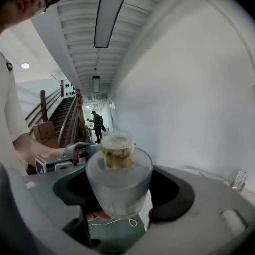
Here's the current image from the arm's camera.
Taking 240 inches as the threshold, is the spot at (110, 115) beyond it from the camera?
no
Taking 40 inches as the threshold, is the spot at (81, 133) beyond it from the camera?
yes
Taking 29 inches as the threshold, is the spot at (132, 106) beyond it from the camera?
yes
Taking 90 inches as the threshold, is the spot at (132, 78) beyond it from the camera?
no
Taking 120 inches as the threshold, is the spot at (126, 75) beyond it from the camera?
no
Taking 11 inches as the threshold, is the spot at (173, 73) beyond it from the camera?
yes
